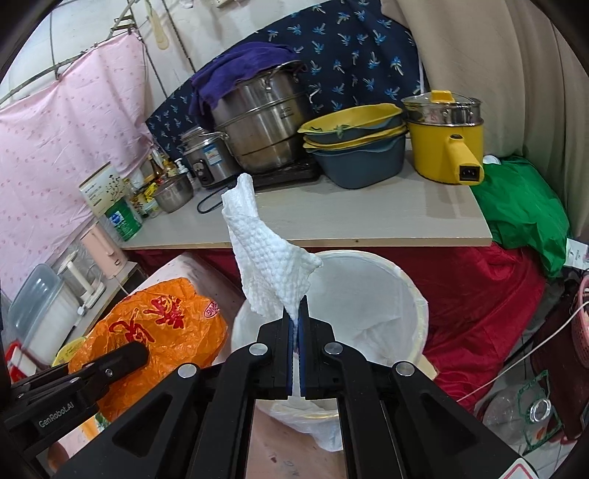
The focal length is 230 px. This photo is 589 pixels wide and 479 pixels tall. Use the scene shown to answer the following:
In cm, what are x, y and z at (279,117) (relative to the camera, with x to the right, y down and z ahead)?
(-4.0, -32.1, 49.9)

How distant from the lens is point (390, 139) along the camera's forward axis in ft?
1.221

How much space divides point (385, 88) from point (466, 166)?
487 millimetres

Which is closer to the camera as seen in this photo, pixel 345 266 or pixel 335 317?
pixel 345 266

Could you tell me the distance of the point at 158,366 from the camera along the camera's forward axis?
12.0 centimetres

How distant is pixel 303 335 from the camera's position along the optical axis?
3.57 inches

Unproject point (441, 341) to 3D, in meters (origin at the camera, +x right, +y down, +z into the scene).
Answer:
(0.440, 0.283, 0.548)

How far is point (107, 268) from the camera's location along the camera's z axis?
75.9 cm

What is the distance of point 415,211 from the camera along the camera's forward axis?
0.339 metres

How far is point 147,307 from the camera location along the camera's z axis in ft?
0.448

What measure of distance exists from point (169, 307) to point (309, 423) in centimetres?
16.9

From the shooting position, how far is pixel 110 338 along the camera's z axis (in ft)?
0.365

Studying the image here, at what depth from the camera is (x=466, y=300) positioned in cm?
42.9

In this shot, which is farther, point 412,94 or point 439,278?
point 412,94

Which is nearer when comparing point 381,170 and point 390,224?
point 390,224

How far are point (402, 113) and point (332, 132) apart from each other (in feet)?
0.532

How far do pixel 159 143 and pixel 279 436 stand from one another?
5.035ft

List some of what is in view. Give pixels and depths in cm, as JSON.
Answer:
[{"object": "white-lined trash bin", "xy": [412, 295], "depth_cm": 24.4}, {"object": "white paper towel", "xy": [269, 265], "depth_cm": 11.4}]
